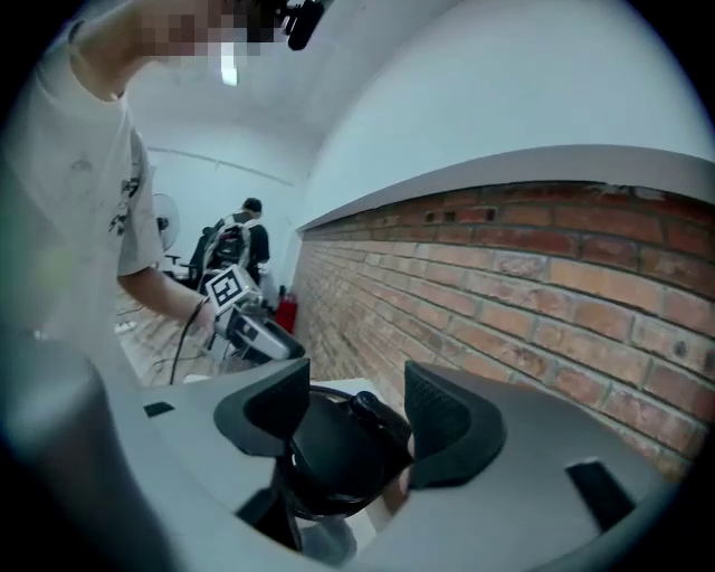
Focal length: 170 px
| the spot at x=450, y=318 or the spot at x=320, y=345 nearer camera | the spot at x=450, y=318 |
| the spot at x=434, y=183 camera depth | 394 mm |
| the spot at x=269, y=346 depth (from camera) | 235 mm |
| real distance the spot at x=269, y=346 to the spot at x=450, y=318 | 392 mm |
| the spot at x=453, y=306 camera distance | 383 mm |
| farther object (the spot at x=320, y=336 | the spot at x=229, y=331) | the spot at x=320, y=336 |
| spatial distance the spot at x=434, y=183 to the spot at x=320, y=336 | 1050 mm |
